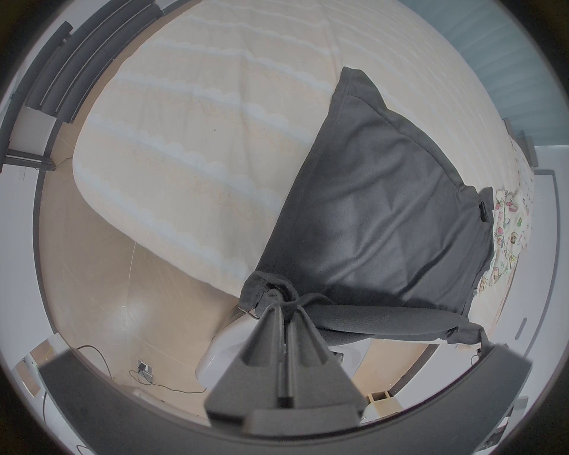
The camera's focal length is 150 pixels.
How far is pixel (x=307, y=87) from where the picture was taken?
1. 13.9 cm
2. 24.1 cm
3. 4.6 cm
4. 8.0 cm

1.

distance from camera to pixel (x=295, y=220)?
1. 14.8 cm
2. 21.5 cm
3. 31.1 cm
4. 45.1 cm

1.

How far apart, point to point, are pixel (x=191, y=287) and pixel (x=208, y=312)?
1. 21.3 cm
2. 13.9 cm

2.

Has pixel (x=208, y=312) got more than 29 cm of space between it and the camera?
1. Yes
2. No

1.

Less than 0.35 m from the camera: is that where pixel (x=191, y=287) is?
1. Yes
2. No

2.

